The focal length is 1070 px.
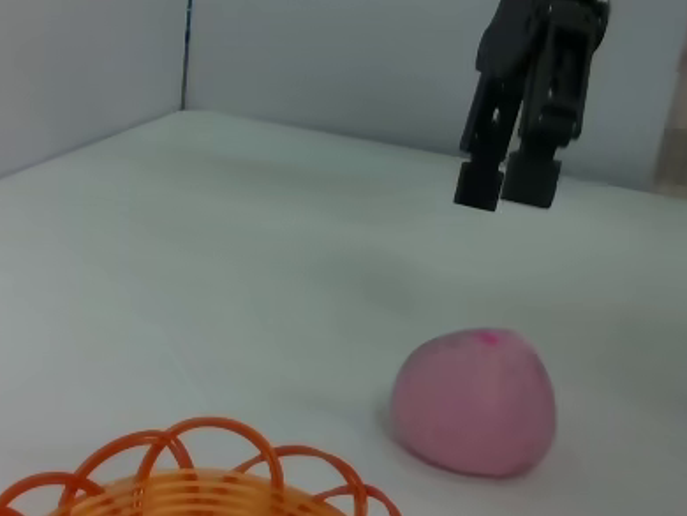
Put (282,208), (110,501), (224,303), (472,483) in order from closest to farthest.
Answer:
(110,501) → (472,483) → (224,303) → (282,208)

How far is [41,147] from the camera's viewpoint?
77.1 cm

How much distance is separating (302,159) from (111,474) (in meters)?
0.48

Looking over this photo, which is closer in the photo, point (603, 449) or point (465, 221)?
point (603, 449)

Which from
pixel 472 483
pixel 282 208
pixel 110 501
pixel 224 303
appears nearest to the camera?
pixel 110 501

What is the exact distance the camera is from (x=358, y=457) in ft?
1.50

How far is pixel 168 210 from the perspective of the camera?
0.72 m

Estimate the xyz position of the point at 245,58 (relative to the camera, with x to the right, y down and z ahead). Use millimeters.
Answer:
(-88, -179, 962)

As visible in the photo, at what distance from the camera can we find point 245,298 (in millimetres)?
597

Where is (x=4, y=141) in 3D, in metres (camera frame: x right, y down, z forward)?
(-0.233, -0.080, 0.726)

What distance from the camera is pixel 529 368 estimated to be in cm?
44.5

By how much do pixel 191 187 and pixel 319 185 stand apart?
0.10 metres

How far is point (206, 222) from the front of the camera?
707 mm

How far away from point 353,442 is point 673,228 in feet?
1.37

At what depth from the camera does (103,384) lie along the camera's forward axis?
49.0 centimetres

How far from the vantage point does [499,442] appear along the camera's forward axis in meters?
0.44

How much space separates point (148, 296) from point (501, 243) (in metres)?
0.26

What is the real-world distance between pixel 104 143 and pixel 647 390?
485 mm

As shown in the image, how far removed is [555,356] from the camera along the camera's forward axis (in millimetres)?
576

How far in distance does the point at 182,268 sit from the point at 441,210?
230 mm

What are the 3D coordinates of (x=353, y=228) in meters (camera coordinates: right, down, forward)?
(0.007, -0.020, 0.727)

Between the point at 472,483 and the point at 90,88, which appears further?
the point at 90,88

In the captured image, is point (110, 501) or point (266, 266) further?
point (266, 266)
